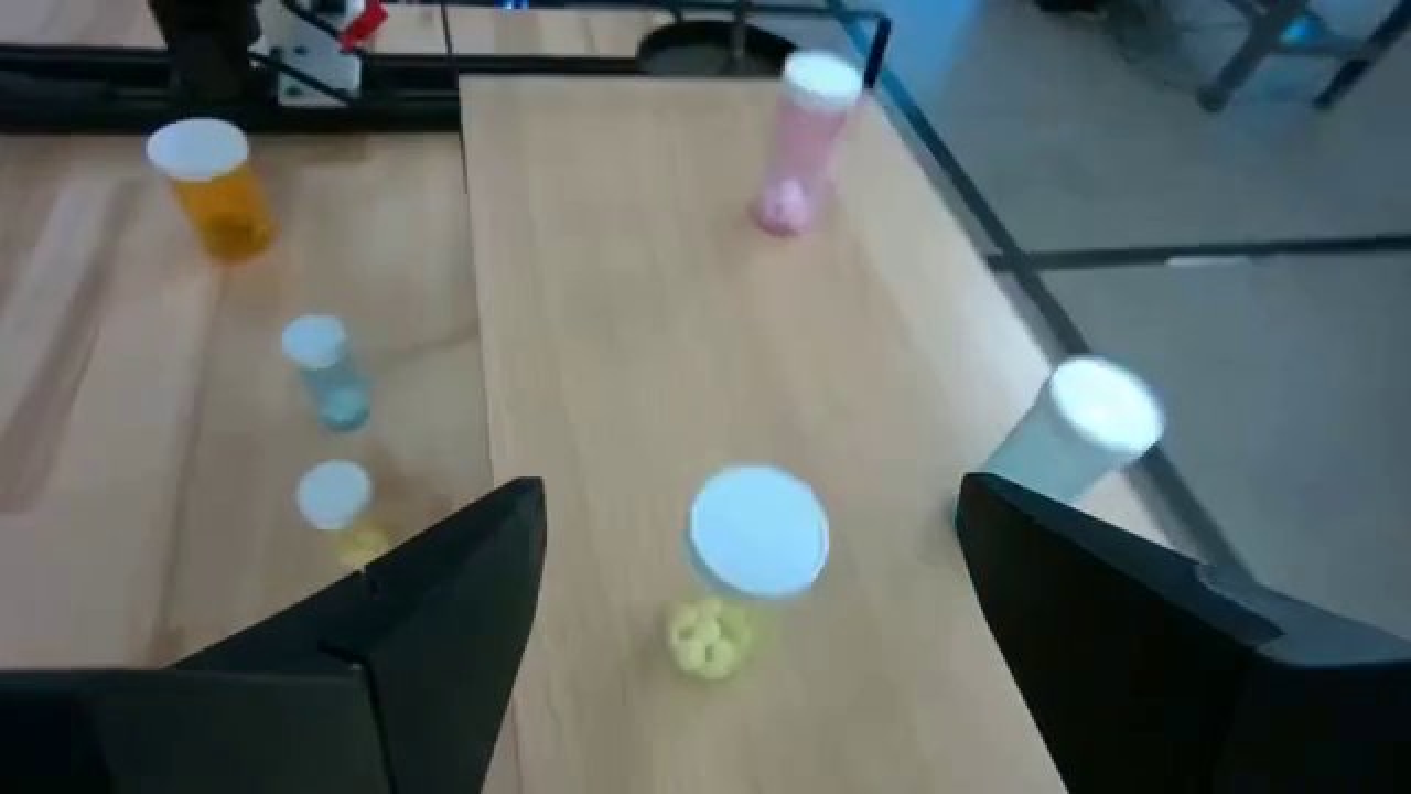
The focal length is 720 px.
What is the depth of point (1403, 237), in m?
2.334
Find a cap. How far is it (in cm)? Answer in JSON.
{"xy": [757, 537], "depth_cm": 13.1}
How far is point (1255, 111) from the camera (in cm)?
276.3
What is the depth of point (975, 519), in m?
0.102
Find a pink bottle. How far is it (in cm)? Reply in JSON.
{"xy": [821, 76], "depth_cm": 23.8}
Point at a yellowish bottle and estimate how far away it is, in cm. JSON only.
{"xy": [336, 486], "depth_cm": 28.0}
